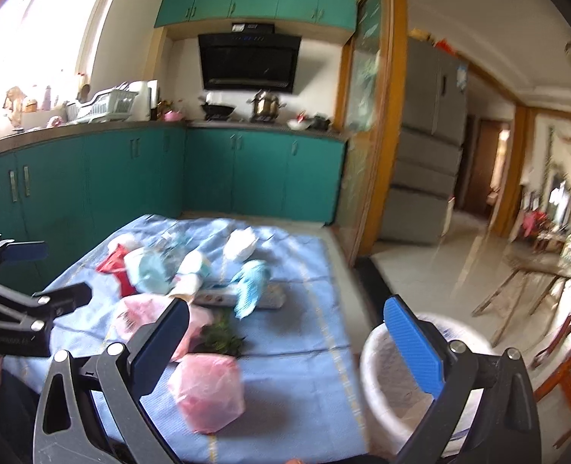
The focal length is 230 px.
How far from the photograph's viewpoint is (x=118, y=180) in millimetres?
915

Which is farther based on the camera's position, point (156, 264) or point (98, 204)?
point (98, 204)

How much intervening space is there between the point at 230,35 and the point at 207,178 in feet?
4.253

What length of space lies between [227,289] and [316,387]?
18.9 cm

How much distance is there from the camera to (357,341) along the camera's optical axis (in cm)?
90.0

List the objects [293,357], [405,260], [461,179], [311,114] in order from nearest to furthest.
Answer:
[293,357] < [405,260] < [311,114] < [461,179]

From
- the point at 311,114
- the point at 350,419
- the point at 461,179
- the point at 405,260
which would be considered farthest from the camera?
the point at 461,179

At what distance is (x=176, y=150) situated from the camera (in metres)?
1.518

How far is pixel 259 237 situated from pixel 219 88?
201.9 cm

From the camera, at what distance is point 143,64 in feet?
4.514

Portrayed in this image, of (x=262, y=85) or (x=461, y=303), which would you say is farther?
(x=262, y=85)

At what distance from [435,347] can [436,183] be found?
6.819 feet

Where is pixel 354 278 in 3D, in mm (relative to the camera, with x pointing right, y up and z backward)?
(413, -279, -1357)

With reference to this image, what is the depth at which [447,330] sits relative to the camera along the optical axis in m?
0.353

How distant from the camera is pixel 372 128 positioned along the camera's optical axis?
49.98 inches

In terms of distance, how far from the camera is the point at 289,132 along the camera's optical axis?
1.691 meters

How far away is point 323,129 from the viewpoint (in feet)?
5.983

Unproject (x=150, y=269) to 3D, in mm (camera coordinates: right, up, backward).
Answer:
(-194, -53, -294)

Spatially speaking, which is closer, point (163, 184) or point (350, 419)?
point (350, 419)

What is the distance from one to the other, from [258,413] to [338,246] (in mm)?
1587

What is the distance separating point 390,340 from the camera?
1.194ft

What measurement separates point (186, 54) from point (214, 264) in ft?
8.062

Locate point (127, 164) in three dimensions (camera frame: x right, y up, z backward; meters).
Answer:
(-0.807, 0.341, -0.962)
